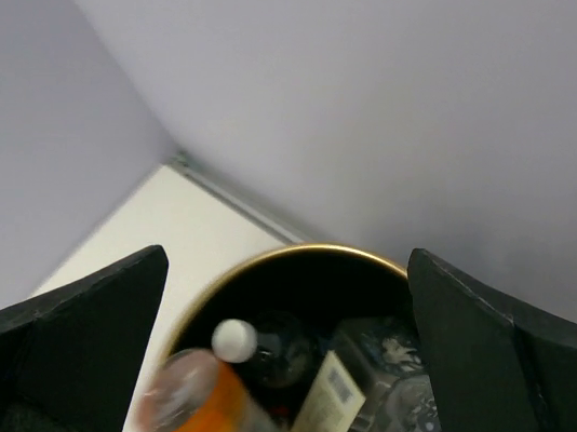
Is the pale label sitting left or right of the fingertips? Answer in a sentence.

To bring the tool in line with the pale label, nudge it right.

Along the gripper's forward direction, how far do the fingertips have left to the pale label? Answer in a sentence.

For the fingertips to be even with the pale label, the arm must advance 0.013 m.

